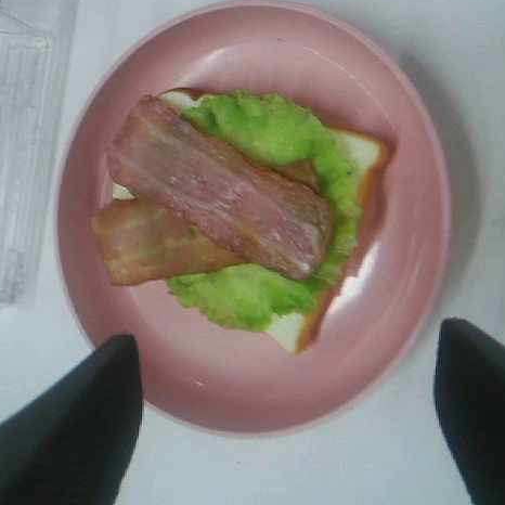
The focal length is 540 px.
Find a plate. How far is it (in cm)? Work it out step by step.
Pixel: (216, 379)
Edges: (113, 68), (395, 361)
Apparent size = √((395 - 113)² + (361 - 68)²) = 407 px
Actual size ≈ 19.8 cm
Distance = focal length × actual size / apparent size = 540 × 19.8 / 407 = 26.3 cm
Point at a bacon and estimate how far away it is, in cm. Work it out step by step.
Pixel: (261, 215)
Edges: (200, 230), (243, 156)
Apparent size = √((243 - 200)² + (230 - 156)²) = 86 px
Actual size ≈ 4.2 cm
Distance = focal length × actual size / apparent size = 540 × 4.2 / 86 = 26.4 cm
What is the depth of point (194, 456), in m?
0.303
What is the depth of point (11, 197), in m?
0.345
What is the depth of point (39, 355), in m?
0.342
